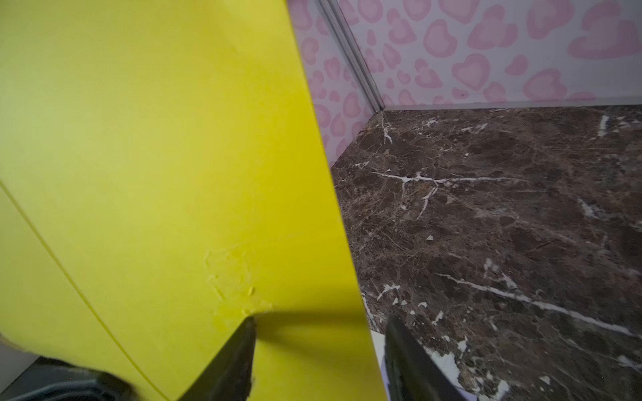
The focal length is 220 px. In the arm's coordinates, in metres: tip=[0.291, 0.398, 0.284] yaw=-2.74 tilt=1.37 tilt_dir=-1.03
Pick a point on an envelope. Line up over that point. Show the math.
Envelope: at (156, 156)
Where the gripper would land: (320, 329)
Gap right in the image ≈ -0.001 m
Gap up in the image ≈ 0.018 m
Image right, in the arm's axes = (cos(yaw), sin(yaw)) = (cos(-2.74), sin(-2.74)) = (-0.920, -0.391)
Image up, in the arm's axes = (-sin(yaw), cos(yaw)) = (0.391, -0.920)
Move = gap right × image right + gap up × image up = -0.001 × (-0.920, -0.391) + 0.018 × (0.391, -0.920) = (0.008, -0.016) m
Target = tip + move = (0.291, 0.398) + (0.008, -0.016) = (0.299, 0.382) m
Length of the move = √(0.008² + (-0.016)²) = 0.018 m
Lined up to begin with (within 0.02 m)? 0.018 < 0.02, so yes
